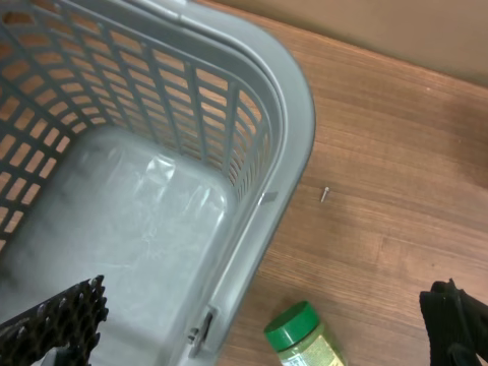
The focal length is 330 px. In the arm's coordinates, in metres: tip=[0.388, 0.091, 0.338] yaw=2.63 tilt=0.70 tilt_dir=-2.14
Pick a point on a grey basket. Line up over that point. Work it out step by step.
Grey basket: at (62, 70)
Spot straight below the gripper: (253, 286)
Error right in the image ≈ -0.190 m
Error up in the image ≈ 0.198 m
Image right, in the arm's axes = (cos(yaw), sin(yaw)) = (cos(2.63), sin(2.63)) = (-0.872, 0.490)
Image up, in the arm's axes = (-sin(yaw), cos(yaw)) = (-0.490, -0.872)
Move = error right * image right + error up * image up = -0.190 * (-0.872, 0.490) + 0.198 * (-0.490, -0.872) = (0.069, -0.266) m
Target = tip + move = (0.388, 0.091) + (0.069, -0.266) = (0.457, -0.175) m
Distance to move = sqrt(0.069^2 + (-0.266)^2) = 0.275 m
Lined up already (within 0.02 m)? 0.275 >= 0.02, so no
